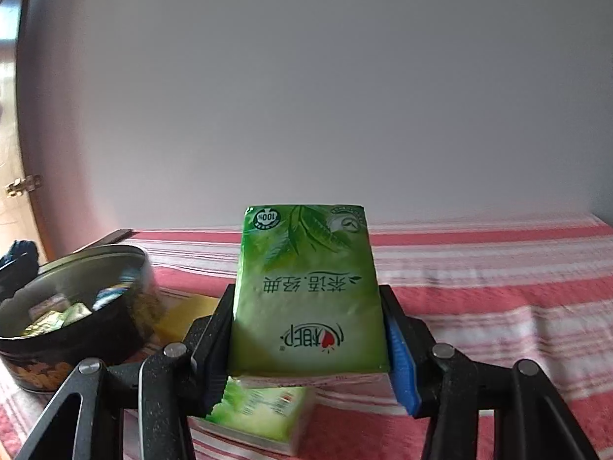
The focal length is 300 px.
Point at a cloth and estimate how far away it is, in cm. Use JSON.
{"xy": [521, 310], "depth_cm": 22.9}
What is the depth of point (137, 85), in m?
0.602
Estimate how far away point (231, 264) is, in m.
0.449
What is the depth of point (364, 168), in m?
0.515
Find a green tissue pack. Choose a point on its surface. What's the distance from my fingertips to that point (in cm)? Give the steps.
Where the fingertips would meet: pixel (309, 296), depth ≈ 12.9 cm
Green tissue pack: pixel (307, 312), depth ≈ 9.3 cm
Forward = object depth - fingertip depth = 9.3 - 12.9 = -3.6 cm
Right of the fingertips ≈ -0.1 cm
Down from the fingertips ≈ -0.5 cm
Total distance = √(forward² + right² + down²) = √((-3.6)² + (-0.1)² + (-0.5)²) = 3.6 cm
